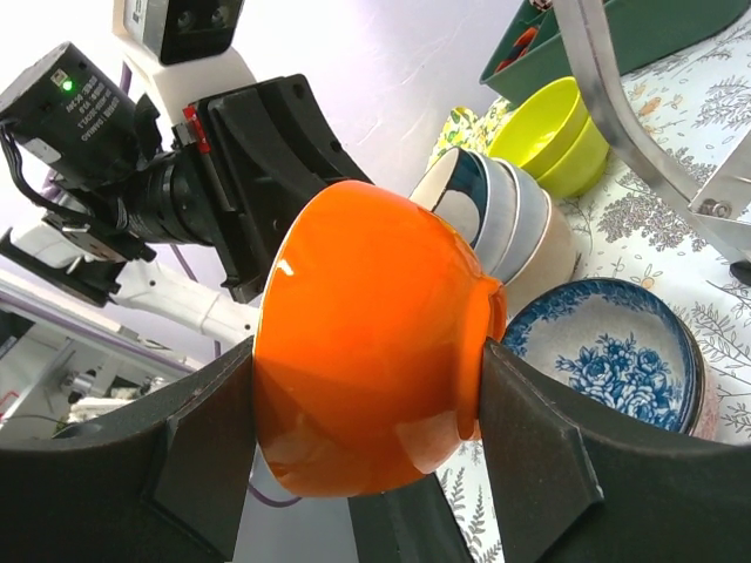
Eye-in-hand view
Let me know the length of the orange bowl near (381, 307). ~95 mm
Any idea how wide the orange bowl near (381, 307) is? ~64 mm
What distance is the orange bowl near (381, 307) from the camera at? ~128 mm
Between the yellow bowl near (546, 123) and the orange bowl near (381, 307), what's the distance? ~410 mm
